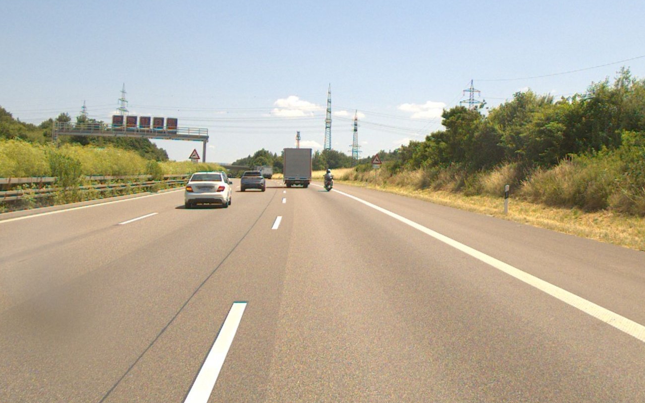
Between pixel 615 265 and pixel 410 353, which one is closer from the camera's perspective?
pixel 410 353

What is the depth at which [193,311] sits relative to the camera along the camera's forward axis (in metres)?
8.95

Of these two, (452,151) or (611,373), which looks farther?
(452,151)

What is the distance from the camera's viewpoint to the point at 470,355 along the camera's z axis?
678cm

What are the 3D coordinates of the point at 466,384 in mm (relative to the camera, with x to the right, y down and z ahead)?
(1051, 1273, 5896)

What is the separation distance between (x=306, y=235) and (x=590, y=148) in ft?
68.5

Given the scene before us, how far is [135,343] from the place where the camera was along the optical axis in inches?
285

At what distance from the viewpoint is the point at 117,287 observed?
1067 centimetres

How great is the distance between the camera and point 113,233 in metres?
20.2

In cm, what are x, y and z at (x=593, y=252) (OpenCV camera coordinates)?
(523, 94, 1545)

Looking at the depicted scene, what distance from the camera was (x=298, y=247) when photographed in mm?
16324

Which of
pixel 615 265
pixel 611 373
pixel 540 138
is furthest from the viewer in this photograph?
pixel 540 138

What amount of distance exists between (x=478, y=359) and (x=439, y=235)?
12.8 m

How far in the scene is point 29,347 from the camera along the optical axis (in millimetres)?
7125

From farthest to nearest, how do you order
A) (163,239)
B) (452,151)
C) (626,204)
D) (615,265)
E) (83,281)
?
(452,151)
(626,204)
(163,239)
(615,265)
(83,281)

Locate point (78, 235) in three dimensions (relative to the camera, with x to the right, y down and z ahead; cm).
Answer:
(-584, 77, 1945)

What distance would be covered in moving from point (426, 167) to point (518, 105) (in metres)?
24.8

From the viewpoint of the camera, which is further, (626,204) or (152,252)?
(626,204)

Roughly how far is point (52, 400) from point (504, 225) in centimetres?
1923

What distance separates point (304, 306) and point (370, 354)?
7.95ft

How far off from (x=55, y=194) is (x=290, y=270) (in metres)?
21.7

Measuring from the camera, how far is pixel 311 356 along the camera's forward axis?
6.67 m

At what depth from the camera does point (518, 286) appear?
35.7ft
